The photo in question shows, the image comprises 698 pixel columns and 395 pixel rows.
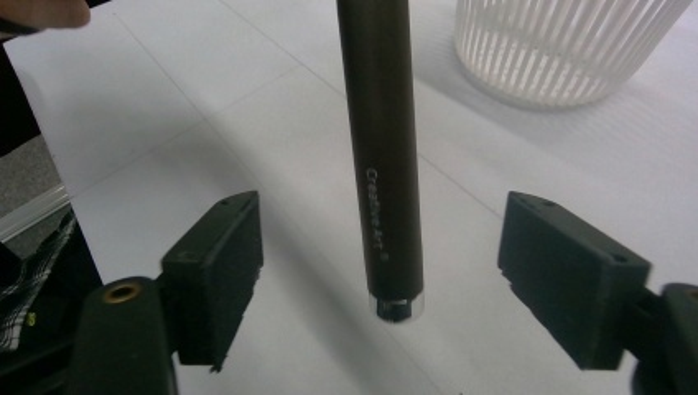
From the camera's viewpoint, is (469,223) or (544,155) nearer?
(469,223)

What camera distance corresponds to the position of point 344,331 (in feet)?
0.593

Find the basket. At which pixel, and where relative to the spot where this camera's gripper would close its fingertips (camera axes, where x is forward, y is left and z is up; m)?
(558,50), offset (0.095, -0.114, 0.092)

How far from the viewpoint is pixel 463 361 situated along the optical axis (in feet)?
0.551

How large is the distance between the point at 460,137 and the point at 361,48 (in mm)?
182

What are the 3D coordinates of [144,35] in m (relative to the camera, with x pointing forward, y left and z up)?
(0.351, 0.202, 0.160)

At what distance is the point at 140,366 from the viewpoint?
0.163ft

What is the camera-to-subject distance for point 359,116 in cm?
9.5

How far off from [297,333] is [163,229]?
0.111m

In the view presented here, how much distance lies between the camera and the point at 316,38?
320 millimetres

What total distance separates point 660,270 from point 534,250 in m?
0.150

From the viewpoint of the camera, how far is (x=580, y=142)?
23.0 cm

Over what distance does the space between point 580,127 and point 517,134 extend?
0.041 metres

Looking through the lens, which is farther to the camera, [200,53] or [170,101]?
[200,53]

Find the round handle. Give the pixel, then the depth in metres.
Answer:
[382, 165], 0.097 metres

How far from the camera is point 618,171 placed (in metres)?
0.215

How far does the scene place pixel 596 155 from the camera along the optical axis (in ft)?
0.733

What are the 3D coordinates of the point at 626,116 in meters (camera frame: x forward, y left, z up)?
(0.238, -0.186, 0.054)

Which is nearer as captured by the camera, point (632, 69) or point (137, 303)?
point (137, 303)
